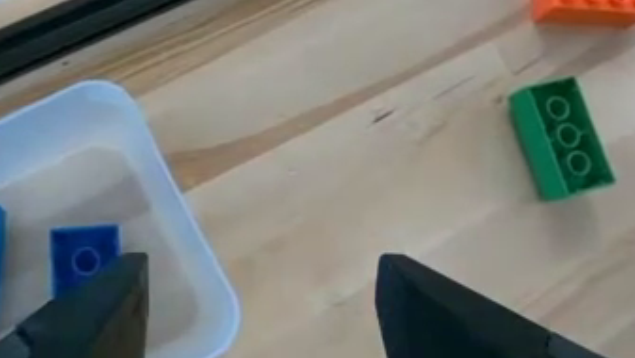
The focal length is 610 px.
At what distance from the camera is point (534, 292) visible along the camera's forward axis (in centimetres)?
36.1

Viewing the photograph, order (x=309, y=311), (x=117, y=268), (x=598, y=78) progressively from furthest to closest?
(x=598, y=78)
(x=309, y=311)
(x=117, y=268)

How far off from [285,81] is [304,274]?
0.107 metres

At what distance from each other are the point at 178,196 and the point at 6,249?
3.92 inches

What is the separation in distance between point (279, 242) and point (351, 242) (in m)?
0.039

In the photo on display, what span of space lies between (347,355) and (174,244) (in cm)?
10.7

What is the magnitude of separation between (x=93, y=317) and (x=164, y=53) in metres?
0.273

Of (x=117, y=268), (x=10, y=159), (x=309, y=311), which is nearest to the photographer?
(x=117, y=268)

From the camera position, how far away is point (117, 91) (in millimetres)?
256

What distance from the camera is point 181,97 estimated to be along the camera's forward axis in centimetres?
32.5

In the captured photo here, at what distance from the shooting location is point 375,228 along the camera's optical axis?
1.121 feet

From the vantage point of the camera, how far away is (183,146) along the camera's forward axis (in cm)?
32.0

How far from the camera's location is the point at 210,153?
0.323m

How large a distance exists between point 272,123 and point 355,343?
0.125m

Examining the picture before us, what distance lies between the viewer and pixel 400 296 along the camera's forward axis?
0.099m

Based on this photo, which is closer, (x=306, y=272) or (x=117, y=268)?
(x=117, y=268)

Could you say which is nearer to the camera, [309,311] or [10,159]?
[10,159]

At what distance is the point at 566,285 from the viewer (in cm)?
36.7

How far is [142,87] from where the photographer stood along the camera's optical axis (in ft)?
1.048

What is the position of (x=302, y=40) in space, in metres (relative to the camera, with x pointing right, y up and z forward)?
(-0.010, 0.079, 0.352)

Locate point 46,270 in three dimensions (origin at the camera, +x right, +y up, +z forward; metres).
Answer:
(-0.135, -0.046, 0.287)

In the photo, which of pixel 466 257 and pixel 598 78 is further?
pixel 598 78

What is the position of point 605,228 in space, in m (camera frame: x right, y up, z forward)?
(0.163, -0.029, 0.382)
